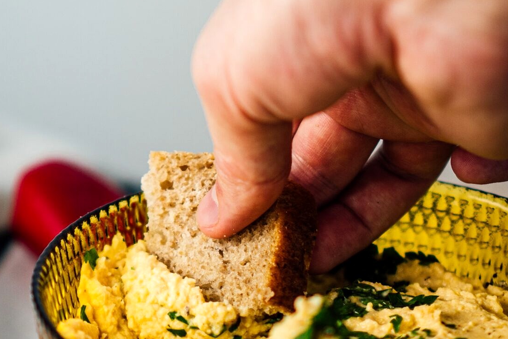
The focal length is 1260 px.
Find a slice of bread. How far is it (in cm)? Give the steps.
Pixel: (239, 256)
Edge pixels: (143, 184), (307, 285)
Span in pixels = sqrt((307 - 143)**2 + (285 - 184)**2) = 193 px
Real span ~ 5.5 cm
Distance from the camera = focal length * real span / span in pixels = 1260 * 5.5 / 193 = 35.9 cm
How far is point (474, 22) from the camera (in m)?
0.276
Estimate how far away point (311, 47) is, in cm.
29.1
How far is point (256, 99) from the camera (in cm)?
30.3
